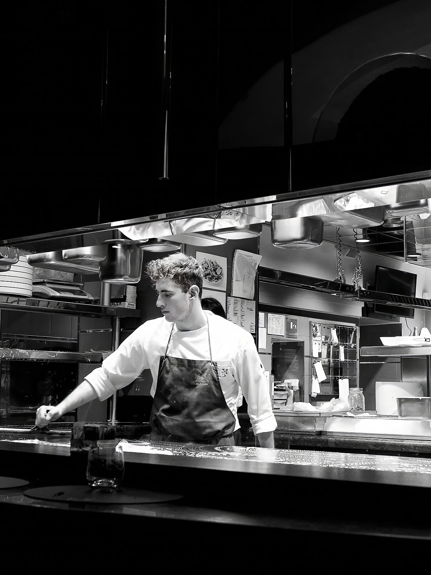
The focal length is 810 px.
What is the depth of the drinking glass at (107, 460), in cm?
189.6
